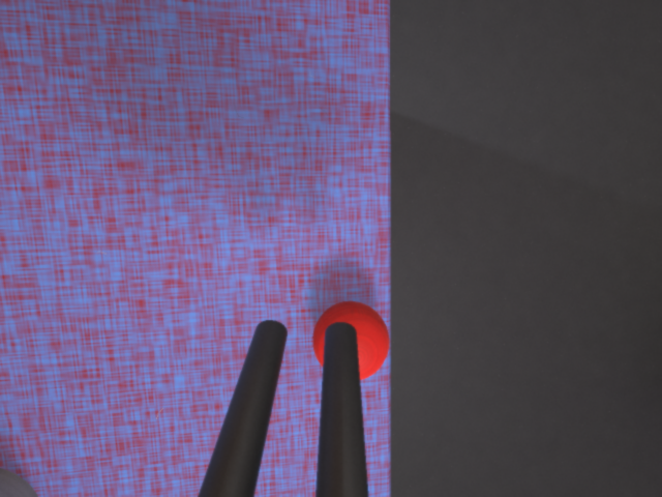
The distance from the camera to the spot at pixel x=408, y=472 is 1.02 metres.
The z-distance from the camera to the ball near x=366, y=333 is 0.14 metres.
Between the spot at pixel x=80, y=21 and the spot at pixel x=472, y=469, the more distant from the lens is the spot at pixel x=472, y=469.
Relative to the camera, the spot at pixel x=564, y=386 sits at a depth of 1.05 metres.
